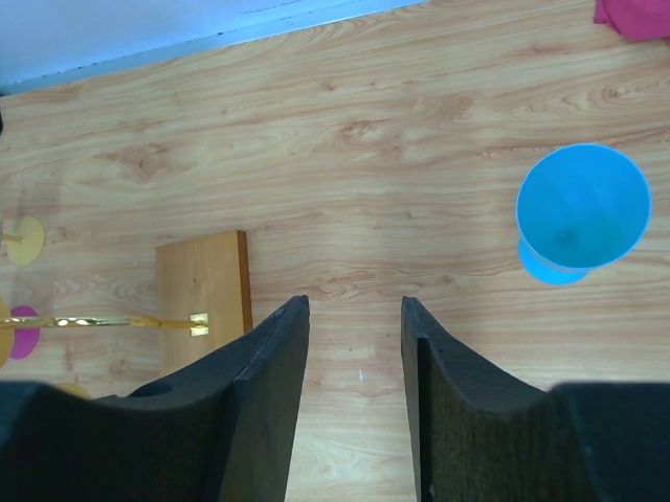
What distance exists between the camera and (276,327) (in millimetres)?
113

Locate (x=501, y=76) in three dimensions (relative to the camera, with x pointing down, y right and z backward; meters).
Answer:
(-0.191, 0.183, -0.476)

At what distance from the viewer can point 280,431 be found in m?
0.104

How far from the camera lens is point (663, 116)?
411 mm

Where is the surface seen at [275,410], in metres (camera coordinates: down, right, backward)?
(0.034, -0.013, -0.099)

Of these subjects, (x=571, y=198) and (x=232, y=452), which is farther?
(x=571, y=198)

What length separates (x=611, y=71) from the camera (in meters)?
0.435

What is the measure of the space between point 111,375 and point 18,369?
0.549 ft

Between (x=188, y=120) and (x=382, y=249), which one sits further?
(x=188, y=120)

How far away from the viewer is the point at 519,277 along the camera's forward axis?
0.438 m

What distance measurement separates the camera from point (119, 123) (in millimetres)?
672

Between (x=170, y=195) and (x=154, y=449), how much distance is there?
1.995ft

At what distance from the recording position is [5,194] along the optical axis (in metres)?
0.737

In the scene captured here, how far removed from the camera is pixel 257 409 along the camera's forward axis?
0.272 feet

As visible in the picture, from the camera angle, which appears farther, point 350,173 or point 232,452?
point 350,173

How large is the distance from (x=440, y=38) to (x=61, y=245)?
1.937 feet

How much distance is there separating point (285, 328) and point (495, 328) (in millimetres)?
374
